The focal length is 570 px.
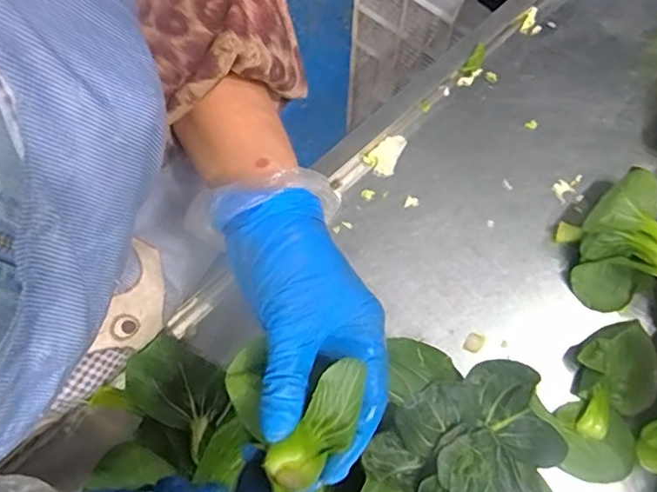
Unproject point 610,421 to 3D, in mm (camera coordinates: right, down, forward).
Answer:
(205, 128, 406)

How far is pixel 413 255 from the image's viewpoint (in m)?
0.453

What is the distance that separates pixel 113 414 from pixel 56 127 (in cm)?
32.5

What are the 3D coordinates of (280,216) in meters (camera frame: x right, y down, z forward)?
(-0.022, -0.014, 0.271)

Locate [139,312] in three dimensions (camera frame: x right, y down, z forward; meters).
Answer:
(-0.111, 0.039, 0.342)

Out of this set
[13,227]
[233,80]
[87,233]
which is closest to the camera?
[13,227]

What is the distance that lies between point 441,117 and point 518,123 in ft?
0.224

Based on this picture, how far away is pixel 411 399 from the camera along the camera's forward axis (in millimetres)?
341

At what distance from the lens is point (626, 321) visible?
1.421 feet

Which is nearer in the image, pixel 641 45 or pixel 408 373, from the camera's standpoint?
pixel 408 373

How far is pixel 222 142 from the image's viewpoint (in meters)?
0.295

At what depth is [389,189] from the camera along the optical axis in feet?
1.541

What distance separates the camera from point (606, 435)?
402mm

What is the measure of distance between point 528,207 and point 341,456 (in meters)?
0.294

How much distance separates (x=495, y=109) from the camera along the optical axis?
501mm

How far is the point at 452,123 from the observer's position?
494 millimetres

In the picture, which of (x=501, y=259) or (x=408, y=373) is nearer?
(x=408, y=373)

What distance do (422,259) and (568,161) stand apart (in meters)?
0.160

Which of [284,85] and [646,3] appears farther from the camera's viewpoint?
[646,3]

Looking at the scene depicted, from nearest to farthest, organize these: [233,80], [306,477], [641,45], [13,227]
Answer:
[13,227], [306,477], [233,80], [641,45]

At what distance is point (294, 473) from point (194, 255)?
0.167 m

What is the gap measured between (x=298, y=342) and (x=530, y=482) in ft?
0.643

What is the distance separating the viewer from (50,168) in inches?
7.69
